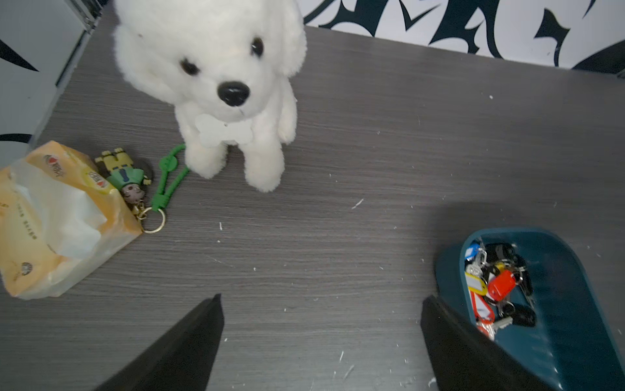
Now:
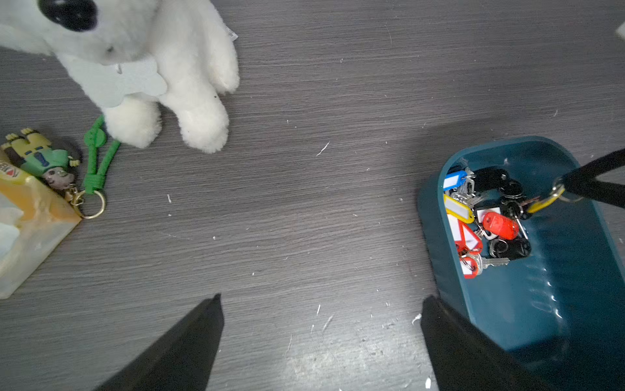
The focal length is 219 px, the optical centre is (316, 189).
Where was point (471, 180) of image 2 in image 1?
[483, 251]
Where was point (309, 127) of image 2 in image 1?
[347, 183]
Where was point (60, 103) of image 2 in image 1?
[143, 130]
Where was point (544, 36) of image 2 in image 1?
[542, 140]
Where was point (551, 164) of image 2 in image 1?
[552, 252]
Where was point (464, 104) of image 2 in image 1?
[477, 185]
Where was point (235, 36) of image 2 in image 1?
[296, 101]
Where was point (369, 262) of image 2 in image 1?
[392, 315]
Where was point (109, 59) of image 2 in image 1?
[232, 120]
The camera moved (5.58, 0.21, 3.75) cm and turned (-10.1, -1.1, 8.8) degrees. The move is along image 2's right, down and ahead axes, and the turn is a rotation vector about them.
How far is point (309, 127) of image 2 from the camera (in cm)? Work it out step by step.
In image 1: (347, 183)
Lens distortion: small
Corrected for the turn = (347, 183) rotated by (10.1, 1.1, -8.8) degrees = (348, 139)
Parallax in x = 348 - 309 = 39 px
Pixels from centre = 348 - 316 = 32 px
Depth = (focal length * move right - pixels from centre * move ahead) / parallax = (219 * 5.58 - 32 * 3.75) / 39 = (1222.02 - 120) / 39 = 1102.02 / 39 = 28.3 cm
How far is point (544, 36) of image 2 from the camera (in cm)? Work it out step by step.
In image 1: (542, 140)
Lens distortion: small, but non-square pixels can throw off triangulation
Depth ≈ 34.1 cm
